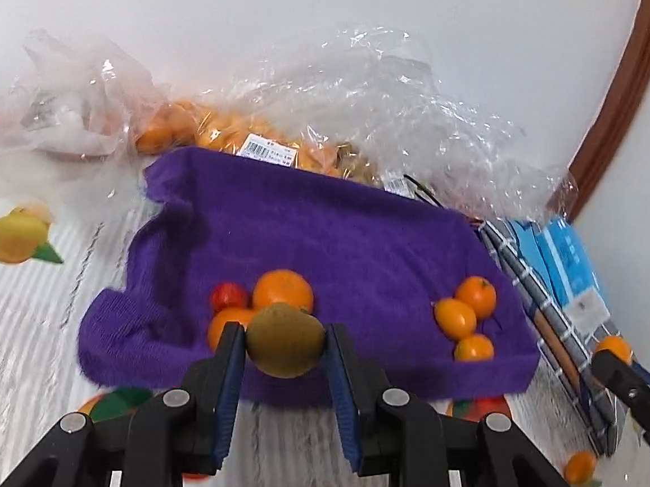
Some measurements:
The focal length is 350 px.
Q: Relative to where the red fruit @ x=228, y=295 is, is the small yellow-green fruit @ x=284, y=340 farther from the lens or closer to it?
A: Closer
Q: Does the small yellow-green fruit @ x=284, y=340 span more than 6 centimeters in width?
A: No
